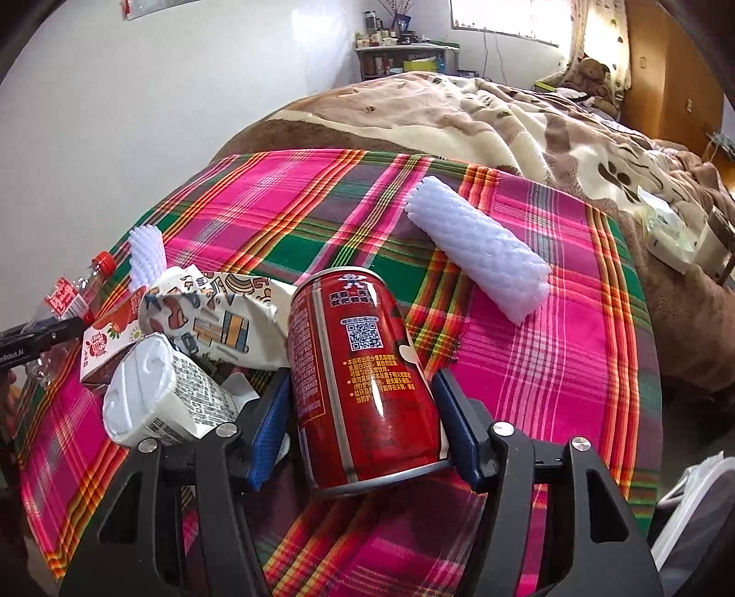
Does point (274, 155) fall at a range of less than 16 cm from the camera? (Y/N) N
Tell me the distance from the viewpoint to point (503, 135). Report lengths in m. 0.434 m
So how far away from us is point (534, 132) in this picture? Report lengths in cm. 45.9 cm
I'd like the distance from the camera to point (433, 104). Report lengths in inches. 24.5 in
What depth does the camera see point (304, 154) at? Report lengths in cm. 30.7 cm
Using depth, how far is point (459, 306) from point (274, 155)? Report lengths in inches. 12.2 in
